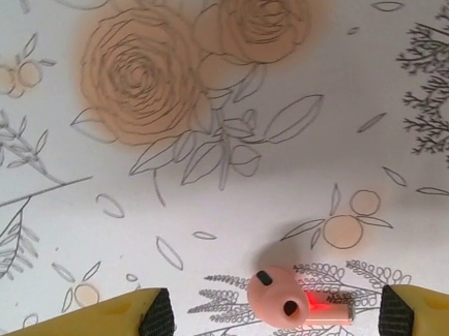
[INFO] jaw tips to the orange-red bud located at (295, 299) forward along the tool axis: 1.1 centimeters
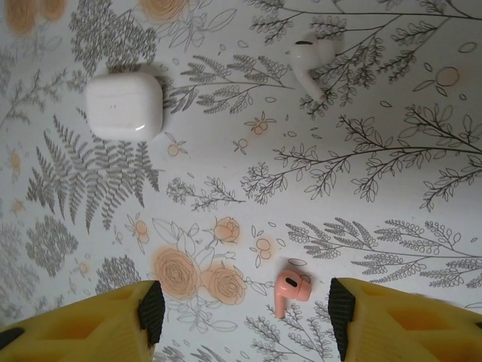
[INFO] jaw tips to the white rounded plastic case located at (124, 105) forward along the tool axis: 12.1 centimeters
